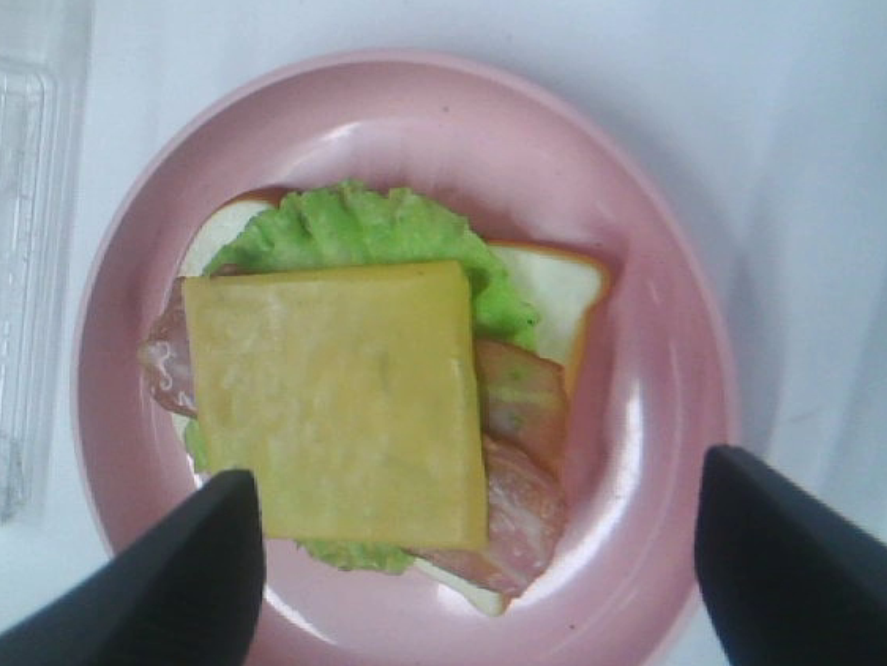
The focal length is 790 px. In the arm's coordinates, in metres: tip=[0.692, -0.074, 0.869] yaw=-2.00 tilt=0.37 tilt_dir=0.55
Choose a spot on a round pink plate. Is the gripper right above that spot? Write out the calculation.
Round pink plate: at (360, 643)
Where the gripper would land: (561, 376)
Error right in the image ~ -0.068 m
Error up in the image ~ -0.101 m
Image right, in the arm's axes = (cos(yaw), sin(yaw)) = (cos(-2.00), sin(-2.00)) = (-0.416, -0.909)
Image up, in the arm's axes = (-sin(yaw), cos(yaw)) = (0.909, -0.416)
Move = error right * image right + error up * image up = -0.068 * (-0.416, -0.909) + (-0.101) * (0.909, -0.416) = (-0.064, 0.104) m
Target = tip + move = (0.692, -0.074) + (-0.064, 0.104) = (0.628, 0.030) m
Distance to move = sqrt((-0.064)**2 + 0.104**2) = 0.122 m
Lined up (within 0.02 m)? 0.122 >= 0.02, so no
